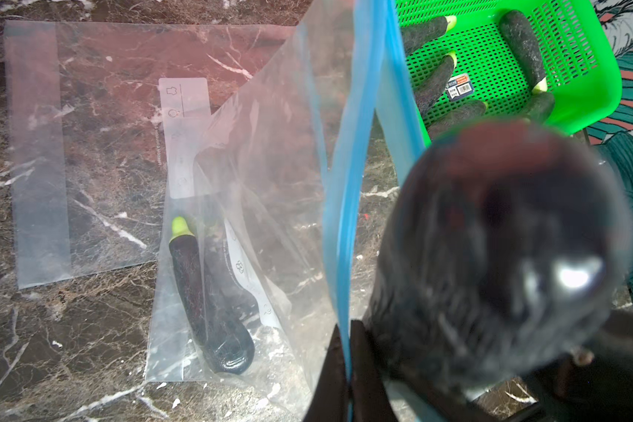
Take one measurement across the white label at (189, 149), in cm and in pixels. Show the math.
Physical size ~ 13.5 cm
Edges: (182, 78), (194, 193)
Size in the image = sqrt((194 - 182)**2 + (193 - 78)**2) = 116 px
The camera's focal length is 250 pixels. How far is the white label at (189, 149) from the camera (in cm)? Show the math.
Depth = focal length * physical size / size in the image = 250 * 13.5 / 116 = 29.1 cm
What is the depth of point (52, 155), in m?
0.264
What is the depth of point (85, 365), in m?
0.248
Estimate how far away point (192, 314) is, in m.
0.276
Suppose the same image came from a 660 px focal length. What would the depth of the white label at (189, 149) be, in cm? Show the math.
Depth = focal length * physical size / size in the image = 660 * 13.5 / 116 = 76.8 cm
